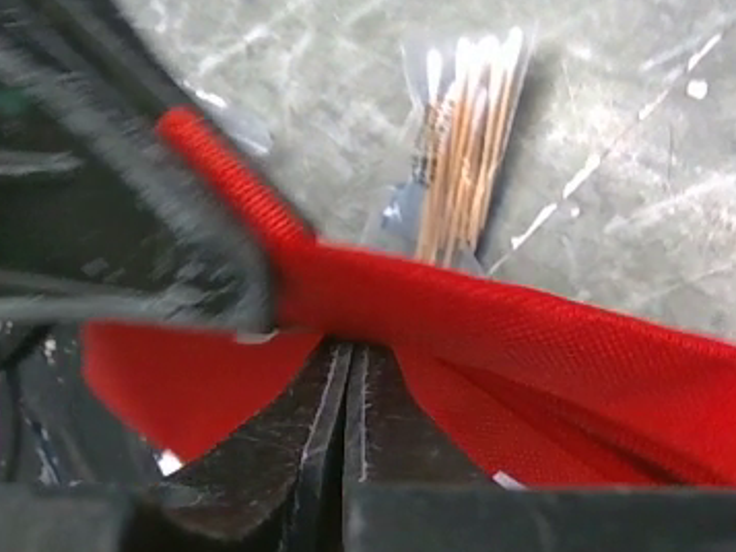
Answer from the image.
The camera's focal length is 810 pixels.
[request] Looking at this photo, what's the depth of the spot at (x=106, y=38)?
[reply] About 12.5 centimeters.
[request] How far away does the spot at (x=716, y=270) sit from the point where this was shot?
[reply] About 26.9 centimeters.
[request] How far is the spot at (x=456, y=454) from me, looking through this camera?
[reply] About 9.0 centimeters.
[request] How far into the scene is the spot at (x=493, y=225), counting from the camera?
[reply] About 31.4 centimeters.
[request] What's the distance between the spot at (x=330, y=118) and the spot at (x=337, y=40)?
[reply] About 4.0 centimeters.
